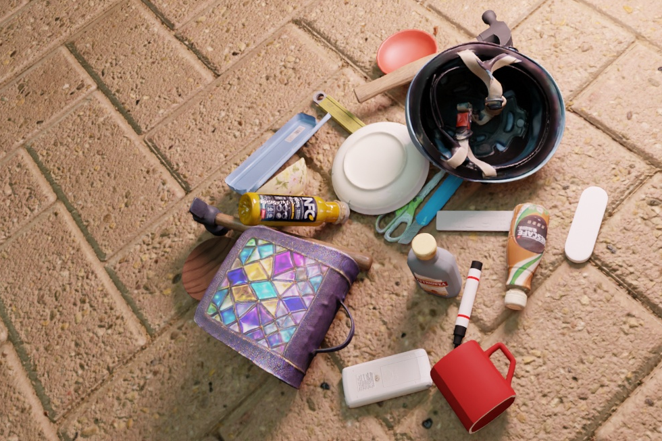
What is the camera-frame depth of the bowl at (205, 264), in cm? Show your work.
Edges: (225, 236), (190, 295)
True size across the line of sight: about 12.1 cm
Size in pixels = sqrt((225 - 190)^2 + (295 - 236)^2) = 69 px
Focal length: about 620 px
Depth = focal length * true size / size in pixels = 620 * 12.1 / 69 = 108.7 cm
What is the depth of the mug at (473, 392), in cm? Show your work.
Edges: (457, 346), (503, 412)
True size across the line of sight: about 11.5 cm
Size in pixels = sqrt((503 - 457)^2 + (412 - 346)^2) = 80 px
Depth = focal length * true size / size in pixels = 620 * 11.5 / 80 = 89.1 cm
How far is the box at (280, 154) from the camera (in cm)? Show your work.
Edges: (239, 194), (326, 114)
True size across the line of sight: about 21.5 cm
Size in pixels = sqrt((326 - 239)^2 + (194 - 114)^2) = 118 px
Depth = focal length * true size / size in pixels = 620 * 21.5 / 118 = 113.0 cm
